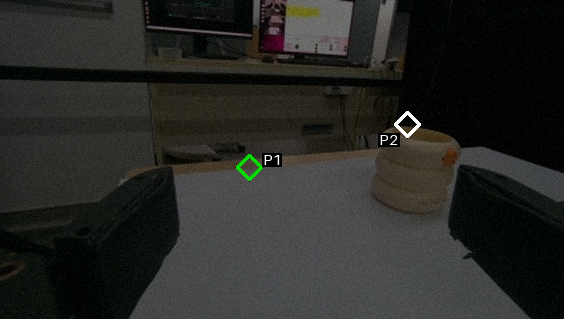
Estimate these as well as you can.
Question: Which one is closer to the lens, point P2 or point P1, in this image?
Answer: I'd say point P1.

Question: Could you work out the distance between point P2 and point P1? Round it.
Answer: They're about 130 centimetres apart.

